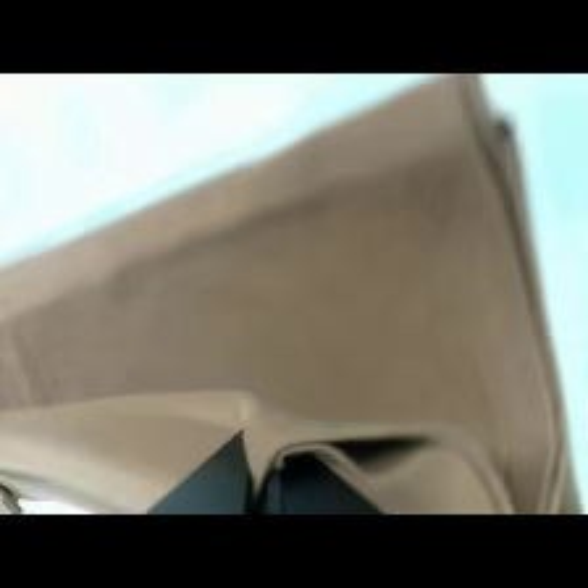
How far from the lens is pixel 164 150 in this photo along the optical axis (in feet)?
0.883

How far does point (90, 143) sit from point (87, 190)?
0.081 feet

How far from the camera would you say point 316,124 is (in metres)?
0.217

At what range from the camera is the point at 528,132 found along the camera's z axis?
0.174m

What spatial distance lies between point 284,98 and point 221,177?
0.045 m

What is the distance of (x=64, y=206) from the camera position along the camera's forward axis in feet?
1.094

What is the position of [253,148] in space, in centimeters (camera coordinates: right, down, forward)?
(-0.1, -7.0, 23.7)

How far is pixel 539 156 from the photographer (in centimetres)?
17.4

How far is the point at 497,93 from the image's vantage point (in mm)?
177

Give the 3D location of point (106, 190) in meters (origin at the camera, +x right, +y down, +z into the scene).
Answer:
(-0.076, -0.069, 0.305)

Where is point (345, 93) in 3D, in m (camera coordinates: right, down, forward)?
(0.031, -0.080, 0.206)

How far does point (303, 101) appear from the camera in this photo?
0.217 meters

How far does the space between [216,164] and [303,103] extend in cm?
4.9

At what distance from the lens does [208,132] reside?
0.817 feet

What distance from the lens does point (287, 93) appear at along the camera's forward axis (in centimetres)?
22.0
